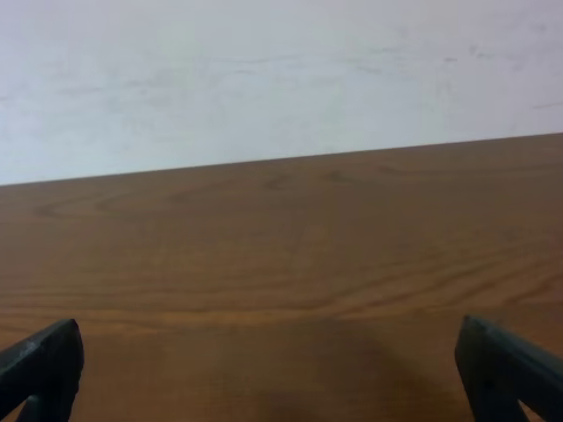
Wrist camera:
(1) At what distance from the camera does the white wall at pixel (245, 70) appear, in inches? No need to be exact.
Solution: 21 in
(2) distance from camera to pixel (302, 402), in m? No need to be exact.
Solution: 0.26 m
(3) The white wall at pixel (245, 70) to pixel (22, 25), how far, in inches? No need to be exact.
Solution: 12 in
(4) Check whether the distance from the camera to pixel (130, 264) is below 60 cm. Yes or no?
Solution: yes
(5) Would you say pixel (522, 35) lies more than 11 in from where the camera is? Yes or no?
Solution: yes
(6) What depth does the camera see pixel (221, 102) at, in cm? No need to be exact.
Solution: 55 cm
